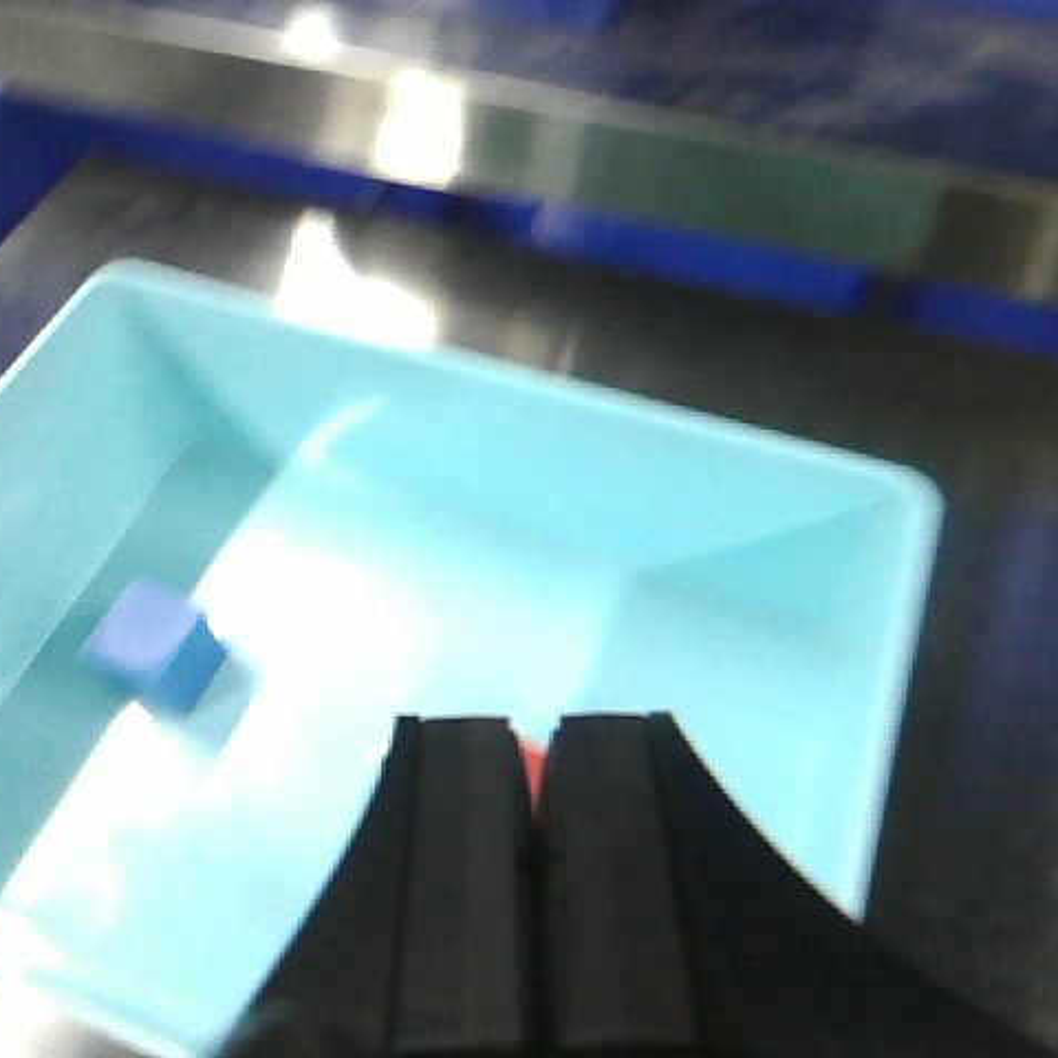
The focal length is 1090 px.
the blue cube width (real) = 4.6 centimetres
